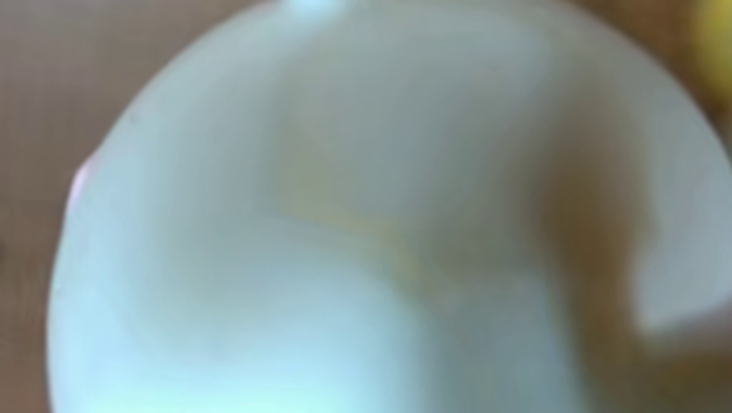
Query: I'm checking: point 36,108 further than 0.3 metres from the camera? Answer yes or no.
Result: No
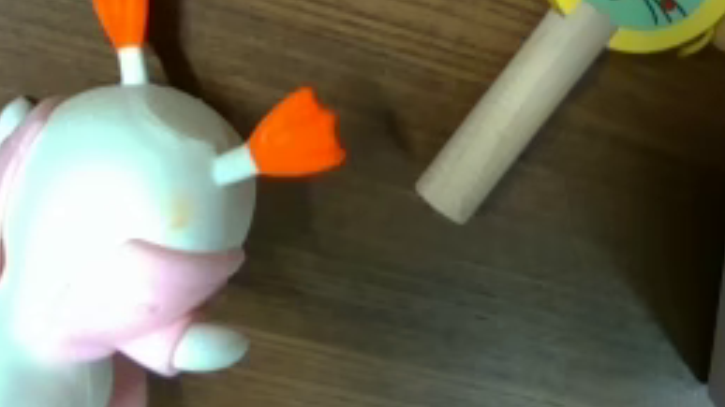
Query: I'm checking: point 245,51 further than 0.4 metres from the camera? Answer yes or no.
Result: No
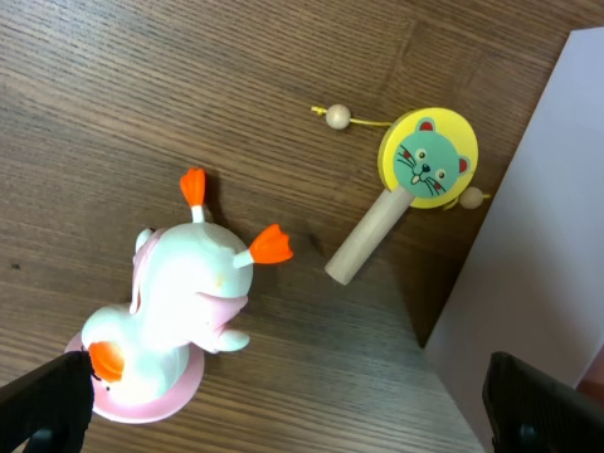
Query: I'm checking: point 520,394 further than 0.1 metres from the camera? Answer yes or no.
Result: No
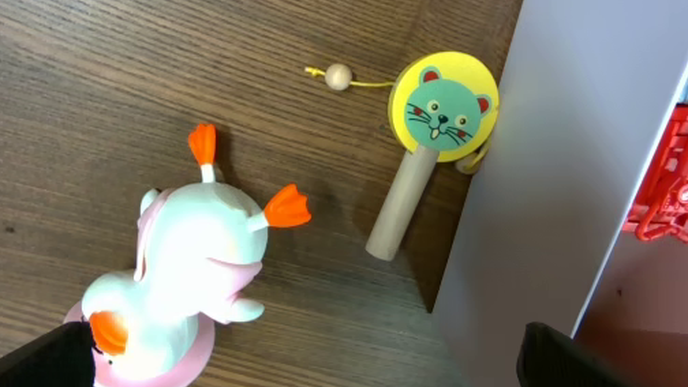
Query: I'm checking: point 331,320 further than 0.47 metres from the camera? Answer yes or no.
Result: No
